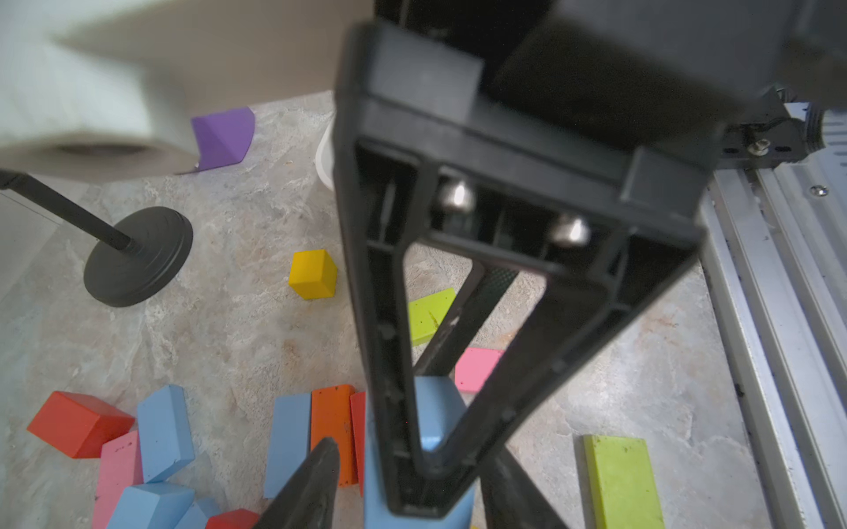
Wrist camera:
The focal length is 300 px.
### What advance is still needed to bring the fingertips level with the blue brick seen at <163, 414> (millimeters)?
96 mm

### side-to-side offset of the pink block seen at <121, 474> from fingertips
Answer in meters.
left by 0.209 m

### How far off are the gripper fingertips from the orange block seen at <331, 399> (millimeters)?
132 mm

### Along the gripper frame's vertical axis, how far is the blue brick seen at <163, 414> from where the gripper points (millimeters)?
down by 103 mm

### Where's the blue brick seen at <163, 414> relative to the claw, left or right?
left

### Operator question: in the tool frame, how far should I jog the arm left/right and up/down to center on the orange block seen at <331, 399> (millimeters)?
left by 57 mm and down by 79 mm

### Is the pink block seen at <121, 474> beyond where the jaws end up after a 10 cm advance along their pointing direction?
no

